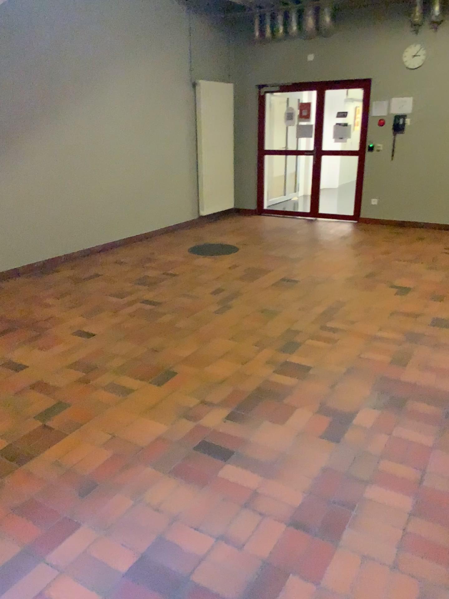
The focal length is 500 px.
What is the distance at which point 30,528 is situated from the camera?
1964 mm

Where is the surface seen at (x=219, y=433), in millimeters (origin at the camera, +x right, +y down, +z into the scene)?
(-19, 726, 2574)

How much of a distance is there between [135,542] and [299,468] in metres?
0.81

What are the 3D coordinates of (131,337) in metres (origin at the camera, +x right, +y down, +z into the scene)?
(-0.70, 0.33, 3.76)

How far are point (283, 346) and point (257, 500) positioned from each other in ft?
5.22

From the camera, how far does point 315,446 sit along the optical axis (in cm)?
245

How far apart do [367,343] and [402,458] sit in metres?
1.34

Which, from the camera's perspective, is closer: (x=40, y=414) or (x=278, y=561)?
(x=278, y=561)

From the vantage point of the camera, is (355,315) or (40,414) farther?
(355,315)

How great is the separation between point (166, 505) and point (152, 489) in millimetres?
124

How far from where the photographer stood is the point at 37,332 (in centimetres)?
388

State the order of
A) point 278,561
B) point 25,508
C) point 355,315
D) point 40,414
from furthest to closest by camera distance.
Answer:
1. point 355,315
2. point 40,414
3. point 25,508
4. point 278,561

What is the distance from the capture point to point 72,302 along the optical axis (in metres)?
4.53

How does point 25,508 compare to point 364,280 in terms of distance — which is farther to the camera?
point 364,280

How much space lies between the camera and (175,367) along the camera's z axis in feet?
10.8

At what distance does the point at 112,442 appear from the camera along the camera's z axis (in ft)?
8.19

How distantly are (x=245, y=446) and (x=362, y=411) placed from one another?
0.73m

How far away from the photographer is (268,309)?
4297mm

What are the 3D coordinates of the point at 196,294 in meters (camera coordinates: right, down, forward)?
(-0.26, 0.02, 4.67)

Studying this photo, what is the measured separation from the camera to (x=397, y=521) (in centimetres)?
198

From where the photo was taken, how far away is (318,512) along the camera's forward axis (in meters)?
2.03

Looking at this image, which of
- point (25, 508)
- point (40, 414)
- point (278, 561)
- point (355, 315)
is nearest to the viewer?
point (278, 561)

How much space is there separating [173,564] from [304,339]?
2.15 m
